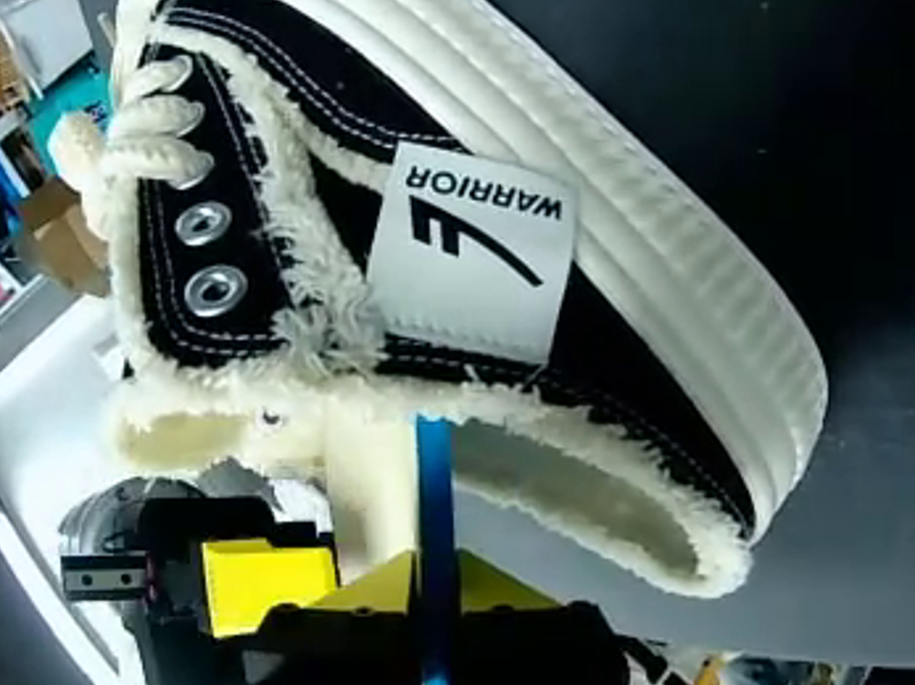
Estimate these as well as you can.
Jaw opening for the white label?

3.3 cm

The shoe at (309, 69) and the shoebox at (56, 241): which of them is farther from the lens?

The shoebox

